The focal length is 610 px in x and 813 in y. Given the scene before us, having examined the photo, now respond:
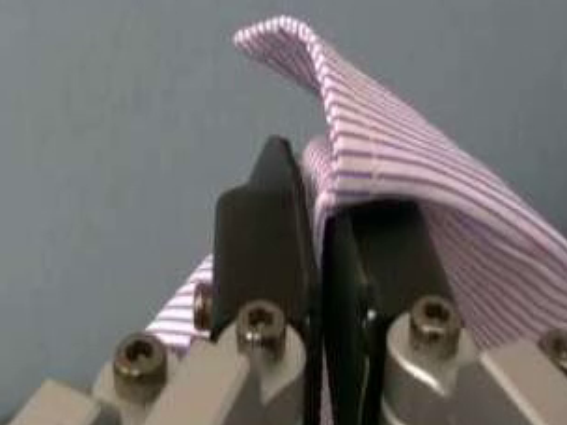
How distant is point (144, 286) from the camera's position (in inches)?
21.86

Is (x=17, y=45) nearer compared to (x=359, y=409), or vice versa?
(x=359, y=409)

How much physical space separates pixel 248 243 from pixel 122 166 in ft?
1.36

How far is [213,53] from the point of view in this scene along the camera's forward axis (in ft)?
1.57

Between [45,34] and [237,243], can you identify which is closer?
[237,243]

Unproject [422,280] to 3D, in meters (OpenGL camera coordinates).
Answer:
(0.023, -0.009, -0.104)

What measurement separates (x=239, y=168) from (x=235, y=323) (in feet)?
1.43

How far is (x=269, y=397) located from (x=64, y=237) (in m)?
0.47

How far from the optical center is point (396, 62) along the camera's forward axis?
519 mm

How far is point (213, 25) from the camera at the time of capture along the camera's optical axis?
469 millimetres

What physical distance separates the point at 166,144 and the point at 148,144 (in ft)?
0.05

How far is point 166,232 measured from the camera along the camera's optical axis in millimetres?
537

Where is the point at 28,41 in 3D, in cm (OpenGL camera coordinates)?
(-19.2, 9.6, -44.0)

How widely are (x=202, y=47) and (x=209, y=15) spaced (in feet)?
0.07

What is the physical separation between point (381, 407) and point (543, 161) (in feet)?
1.81

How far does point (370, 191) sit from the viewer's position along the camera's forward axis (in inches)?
4.66

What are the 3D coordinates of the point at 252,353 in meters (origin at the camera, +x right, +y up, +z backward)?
(-0.005, -0.016, -0.092)

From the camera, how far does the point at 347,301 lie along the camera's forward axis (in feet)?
0.35

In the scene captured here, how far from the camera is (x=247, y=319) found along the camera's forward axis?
94 mm

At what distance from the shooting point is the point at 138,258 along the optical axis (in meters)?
0.54

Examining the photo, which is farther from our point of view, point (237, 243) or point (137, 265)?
point (137, 265)
